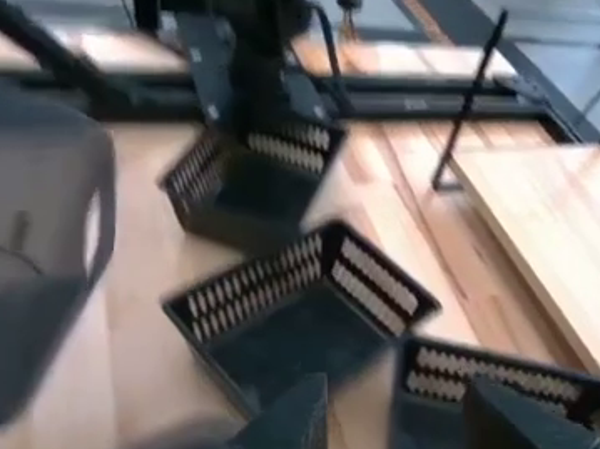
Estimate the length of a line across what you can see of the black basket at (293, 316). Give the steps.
Physical size ≈ 10.6 cm
Edge pixels: (275, 255), (340, 385)
Size in pixels = √((340 - 275)² + (385 - 255)²) = 145 px
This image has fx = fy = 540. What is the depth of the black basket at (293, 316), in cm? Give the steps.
Distance from the camera = focal length · physical size / size in pixels = 540 · 10.6 / 145 = 39.5 cm
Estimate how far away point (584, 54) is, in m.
3.129
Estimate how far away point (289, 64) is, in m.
0.572
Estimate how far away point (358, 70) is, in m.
0.665
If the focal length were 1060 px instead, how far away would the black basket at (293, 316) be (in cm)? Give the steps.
Distance from the camera = focal length · physical size / size in pixels = 1060 · 10.6 / 145 = 77.5 cm
